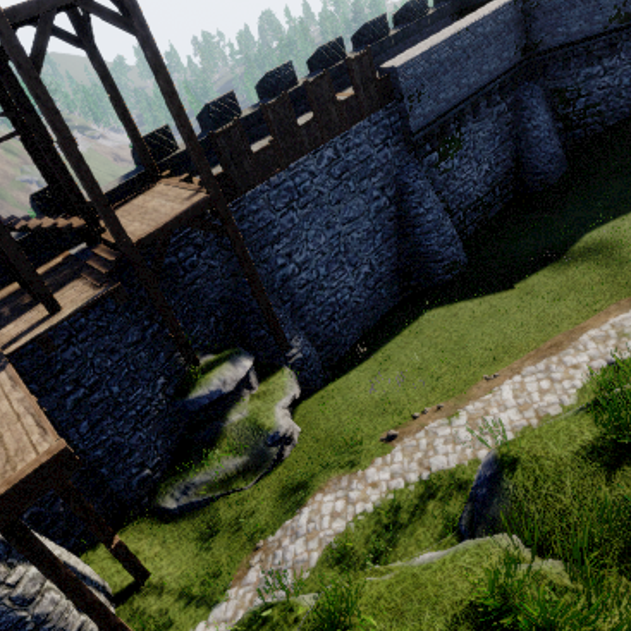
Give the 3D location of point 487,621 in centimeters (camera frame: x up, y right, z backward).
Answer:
(-330, 186, -608)

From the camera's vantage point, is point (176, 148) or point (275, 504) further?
point (176, 148)

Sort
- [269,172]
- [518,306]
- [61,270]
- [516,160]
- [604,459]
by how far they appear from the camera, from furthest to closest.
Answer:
[516,160]
[518,306]
[269,172]
[61,270]
[604,459]

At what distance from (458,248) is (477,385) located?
8707 millimetres

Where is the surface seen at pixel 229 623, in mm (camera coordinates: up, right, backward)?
(-6869, -1929, -12510)

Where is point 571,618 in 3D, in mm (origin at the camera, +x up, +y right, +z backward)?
(-2901, 2460, -5409)

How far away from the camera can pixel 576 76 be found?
2524 centimetres

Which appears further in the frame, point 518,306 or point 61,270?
point 518,306

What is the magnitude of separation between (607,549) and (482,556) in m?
1.43

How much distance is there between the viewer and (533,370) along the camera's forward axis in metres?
15.1

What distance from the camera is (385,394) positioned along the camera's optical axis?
17612 millimetres

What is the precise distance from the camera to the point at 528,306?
63.7 feet

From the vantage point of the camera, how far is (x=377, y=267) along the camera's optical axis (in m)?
22.6

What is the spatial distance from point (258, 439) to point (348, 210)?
922 centimetres

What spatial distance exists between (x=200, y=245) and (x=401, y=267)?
9.55m

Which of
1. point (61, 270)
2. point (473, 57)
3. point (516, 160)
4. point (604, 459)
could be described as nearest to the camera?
point (604, 459)

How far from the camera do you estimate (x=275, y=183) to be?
18.3 metres

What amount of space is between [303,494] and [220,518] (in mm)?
2784

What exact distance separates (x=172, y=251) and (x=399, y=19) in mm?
17273

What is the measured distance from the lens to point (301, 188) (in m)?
19.1

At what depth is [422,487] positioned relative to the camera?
13.2 m

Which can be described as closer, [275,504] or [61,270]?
[275,504]

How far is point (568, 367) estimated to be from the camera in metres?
14.8
